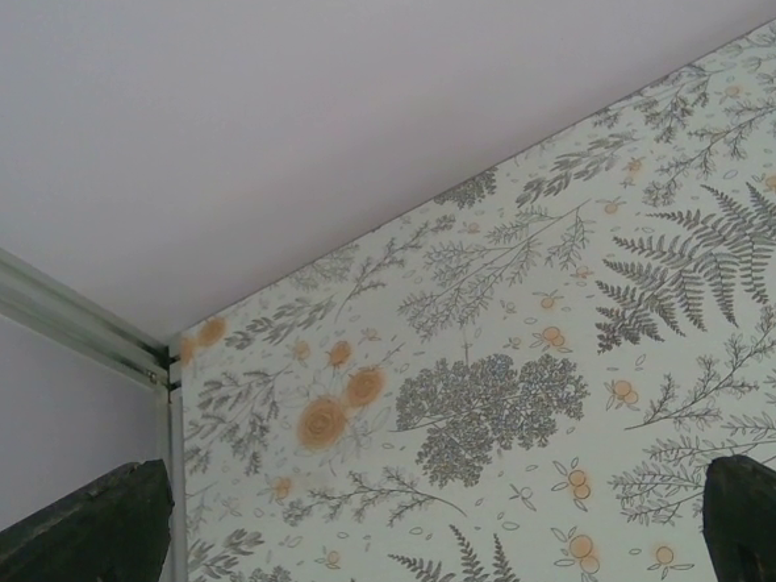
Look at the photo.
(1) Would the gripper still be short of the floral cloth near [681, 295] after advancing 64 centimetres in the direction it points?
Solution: no
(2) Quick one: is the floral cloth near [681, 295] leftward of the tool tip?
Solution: no
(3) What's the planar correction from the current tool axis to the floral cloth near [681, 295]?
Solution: right by 16.1 centimetres and down by 8.9 centimetres
